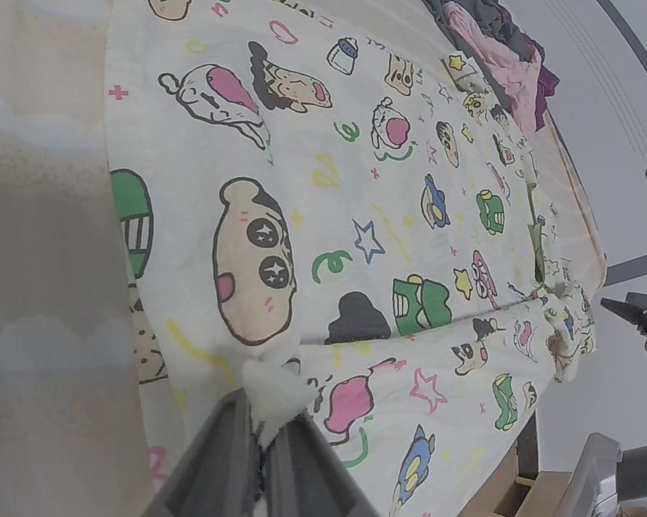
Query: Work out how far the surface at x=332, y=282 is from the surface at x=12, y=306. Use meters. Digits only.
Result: 0.120
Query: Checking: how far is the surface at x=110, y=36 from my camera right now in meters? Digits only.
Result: 0.101
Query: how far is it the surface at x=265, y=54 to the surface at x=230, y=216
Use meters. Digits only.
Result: 0.119
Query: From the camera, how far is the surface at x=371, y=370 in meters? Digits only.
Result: 0.124
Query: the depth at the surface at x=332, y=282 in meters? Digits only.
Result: 0.141
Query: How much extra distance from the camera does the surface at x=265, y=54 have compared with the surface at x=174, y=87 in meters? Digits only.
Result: 0.044
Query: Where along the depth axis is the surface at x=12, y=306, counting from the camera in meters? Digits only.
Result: 0.066
